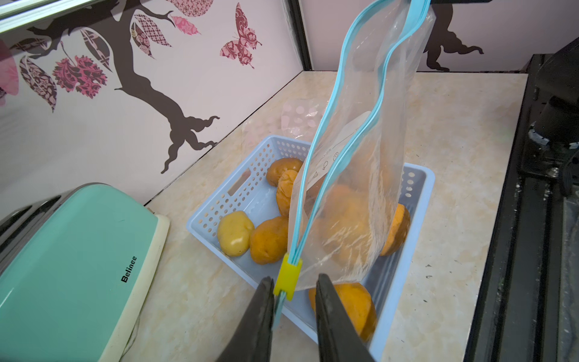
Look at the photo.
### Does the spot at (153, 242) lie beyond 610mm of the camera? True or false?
False

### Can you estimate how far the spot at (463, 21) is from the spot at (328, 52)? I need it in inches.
About 17.9in

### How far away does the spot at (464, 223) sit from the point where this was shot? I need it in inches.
About 12.2in

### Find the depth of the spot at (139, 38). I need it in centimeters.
About 51.7cm

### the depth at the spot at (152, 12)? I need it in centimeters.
About 52.3cm

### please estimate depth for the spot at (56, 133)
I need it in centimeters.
About 44.7cm

